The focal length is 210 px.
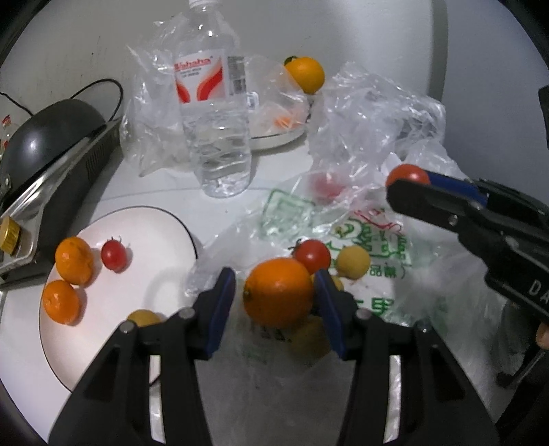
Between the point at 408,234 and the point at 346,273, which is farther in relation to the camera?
the point at 408,234

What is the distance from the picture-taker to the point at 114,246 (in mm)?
140

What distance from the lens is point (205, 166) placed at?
0.202 metres

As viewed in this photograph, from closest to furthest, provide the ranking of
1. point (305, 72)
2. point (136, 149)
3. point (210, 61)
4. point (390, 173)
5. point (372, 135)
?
point (390, 173) < point (210, 61) < point (372, 135) < point (136, 149) < point (305, 72)

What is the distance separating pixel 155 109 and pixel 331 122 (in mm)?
200

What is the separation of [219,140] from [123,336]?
17.6cm

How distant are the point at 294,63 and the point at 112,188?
16.61 inches

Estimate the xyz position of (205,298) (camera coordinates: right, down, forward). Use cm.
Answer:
(-3.0, 3.5, 8.7)

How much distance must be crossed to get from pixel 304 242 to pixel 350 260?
36 mm

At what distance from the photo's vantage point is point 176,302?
129 mm

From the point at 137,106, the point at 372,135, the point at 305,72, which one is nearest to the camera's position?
the point at 372,135

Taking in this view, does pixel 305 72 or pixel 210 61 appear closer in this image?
pixel 210 61

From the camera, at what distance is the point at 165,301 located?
130mm

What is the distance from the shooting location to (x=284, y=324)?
10.8 cm

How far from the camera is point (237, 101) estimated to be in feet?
0.551

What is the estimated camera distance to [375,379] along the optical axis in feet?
0.142

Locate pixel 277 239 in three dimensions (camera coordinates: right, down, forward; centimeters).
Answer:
(0.3, 1.4, 16.5)

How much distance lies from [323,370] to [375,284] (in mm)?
77

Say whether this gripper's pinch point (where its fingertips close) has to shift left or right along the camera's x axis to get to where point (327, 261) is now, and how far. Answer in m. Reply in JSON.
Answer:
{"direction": "right", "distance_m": 0.039}

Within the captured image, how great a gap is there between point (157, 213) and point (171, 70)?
150 mm

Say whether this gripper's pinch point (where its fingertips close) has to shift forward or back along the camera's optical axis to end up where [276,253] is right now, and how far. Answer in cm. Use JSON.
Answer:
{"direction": "forward", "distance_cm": 2.8}

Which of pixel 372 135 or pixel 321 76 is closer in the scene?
pixel 372 135

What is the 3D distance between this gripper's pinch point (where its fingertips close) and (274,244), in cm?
3.7

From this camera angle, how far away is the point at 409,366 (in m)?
0.051

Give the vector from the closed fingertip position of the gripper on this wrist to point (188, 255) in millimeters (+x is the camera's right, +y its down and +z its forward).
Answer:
(-58, -11, 6)

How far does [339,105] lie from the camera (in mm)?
165

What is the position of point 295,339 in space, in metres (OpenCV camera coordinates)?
(0.013, 0.068, 0.107)
